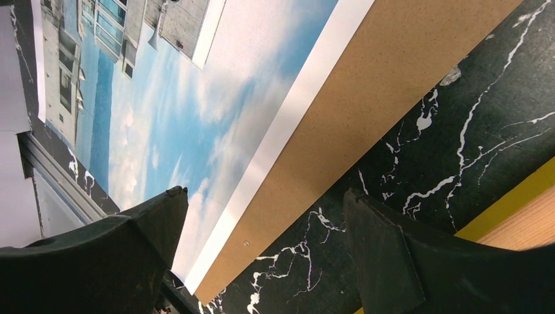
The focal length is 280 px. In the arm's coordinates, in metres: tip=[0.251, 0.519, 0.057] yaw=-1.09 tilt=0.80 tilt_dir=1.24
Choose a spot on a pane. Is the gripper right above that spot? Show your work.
Pane: pixel (118, 16)
Spot straight below the gripper: (292, 176)
Error right in the image ≈ -0.152 m
Error up in the image ≈ 0.100 m
Image right, in the arm's axes = (cos(yaw), sin(yaw)) = (cos(-1.09), sin(-1.09)) = (0.462, -0.887)
Image up, in the arm's axes = (-sin(yaw), cos(yaw)) = (0.887, 0.462)
Move = error right * image right + error up * image up = -0.152 * (0.462, -0.887) + 0.100 * (0.887, 0.462) = (0.018, 0.181) m
Target = tip + move = (0.251, 0.519) + (0.018, 0.181) = (0.269, 0.700) m
Distance to move = sqrt(0.018^2 + 0.181^2) = 0.182 m
Lined up (within 0.02 m)? 0.182 >= 0.02, so no
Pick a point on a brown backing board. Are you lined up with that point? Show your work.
Brown backing board: pixel (415, 37)
Spot straight below the gripper: (292, 176)
Error right in the image ≈ 0.059 m
Error up in the image ≈ 0.075 m
Image right, in the arm's axes = (cos(yaw), sin(yaw)) = (cos(-1.09), sin(-1.09)) = (0.462, -0.887)
Image up, in the arm's axes = (-sin(yaw), cos(yaw)) = (0.887, 0.462)
Move = error right * image right + error up * image up = 0.059 * (0.462, -0.887) + 0.075 * (0.887, 0.462) = (0.094, -0.018) m
Target = tip + move = (0.251, 0.519) + (0.094, -0.018) = (0.345, 0.501) m
Distance to move = sqrt(0.094^2 + (-0.018)^2) = 0.096 m
Lined up (within 0.02 m)? 0.096 >= 0.02, so no
